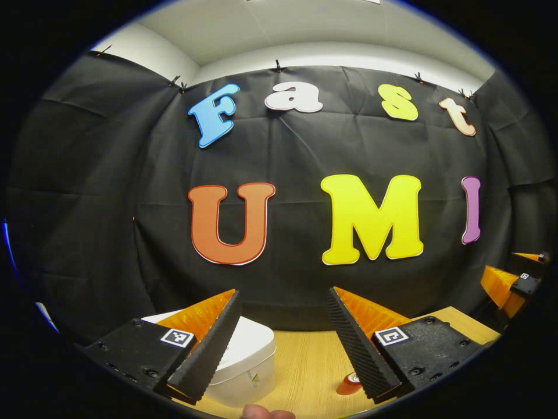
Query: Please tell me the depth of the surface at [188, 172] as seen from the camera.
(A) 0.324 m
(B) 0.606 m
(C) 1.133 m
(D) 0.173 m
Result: B
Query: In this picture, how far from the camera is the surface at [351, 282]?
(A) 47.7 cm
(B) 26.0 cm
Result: A
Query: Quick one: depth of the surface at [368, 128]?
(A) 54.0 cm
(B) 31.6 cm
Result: A
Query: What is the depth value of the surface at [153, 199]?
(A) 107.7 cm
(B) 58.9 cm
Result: B
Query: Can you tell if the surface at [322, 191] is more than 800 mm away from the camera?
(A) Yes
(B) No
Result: B
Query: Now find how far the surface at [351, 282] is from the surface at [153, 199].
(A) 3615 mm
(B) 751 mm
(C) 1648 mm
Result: B
